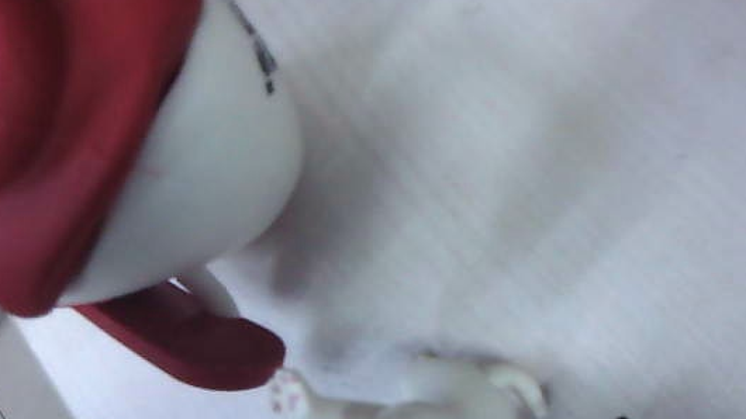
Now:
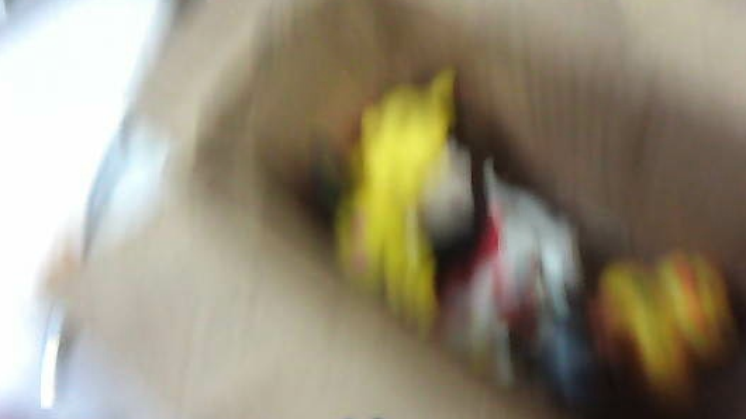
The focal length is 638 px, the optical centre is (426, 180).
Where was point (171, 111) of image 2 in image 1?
out of view
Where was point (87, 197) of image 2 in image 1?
out of view
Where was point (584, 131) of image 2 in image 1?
out of view
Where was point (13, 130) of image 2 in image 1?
out of view
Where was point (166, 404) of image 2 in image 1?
out of view
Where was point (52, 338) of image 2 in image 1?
out of view
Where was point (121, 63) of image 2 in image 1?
out of view
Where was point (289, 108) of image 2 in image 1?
out of view
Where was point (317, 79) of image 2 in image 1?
out of view
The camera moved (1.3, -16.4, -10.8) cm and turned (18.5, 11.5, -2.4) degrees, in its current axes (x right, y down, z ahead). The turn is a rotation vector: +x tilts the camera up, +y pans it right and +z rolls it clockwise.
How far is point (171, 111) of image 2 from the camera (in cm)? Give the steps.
In image 1: out of view, so can't triangulate
Estimated depth ≈ 22.0 cm
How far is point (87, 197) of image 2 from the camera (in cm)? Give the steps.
In image 1: out of view, so can't triangulate
Estimated depth ≈ 36.7 cm
